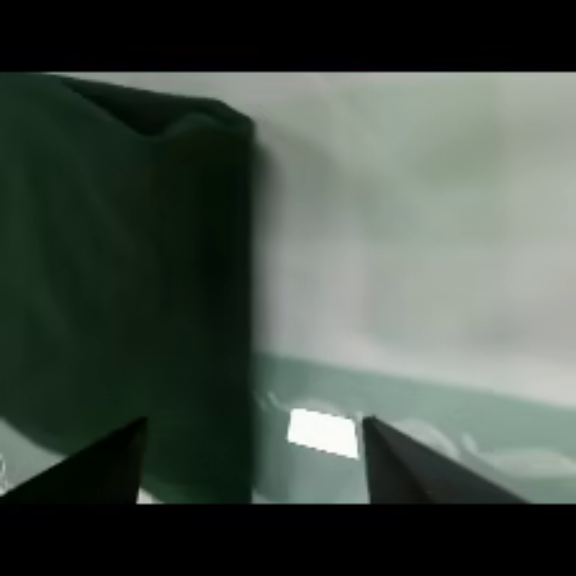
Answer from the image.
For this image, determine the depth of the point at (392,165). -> around 15.9cm
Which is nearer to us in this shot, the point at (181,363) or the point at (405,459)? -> the point at (405,459)
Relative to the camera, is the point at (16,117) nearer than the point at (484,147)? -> no
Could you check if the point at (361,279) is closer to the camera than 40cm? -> yes
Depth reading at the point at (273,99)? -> around 17.4cm
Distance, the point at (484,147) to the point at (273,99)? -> around 6.3cm
